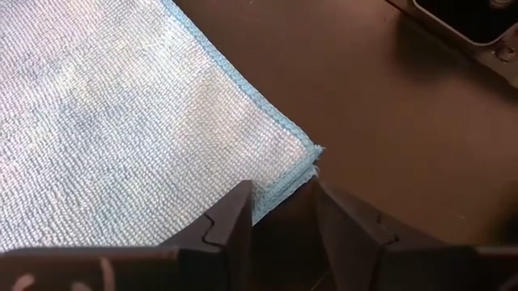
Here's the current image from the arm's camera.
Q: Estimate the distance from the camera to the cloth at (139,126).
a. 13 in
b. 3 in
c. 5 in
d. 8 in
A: c
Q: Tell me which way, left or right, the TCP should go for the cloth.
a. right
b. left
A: b
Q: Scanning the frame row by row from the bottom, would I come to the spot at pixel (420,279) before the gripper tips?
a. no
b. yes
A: b
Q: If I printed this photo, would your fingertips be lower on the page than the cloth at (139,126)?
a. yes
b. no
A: a
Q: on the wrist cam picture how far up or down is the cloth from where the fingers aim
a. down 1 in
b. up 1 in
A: b
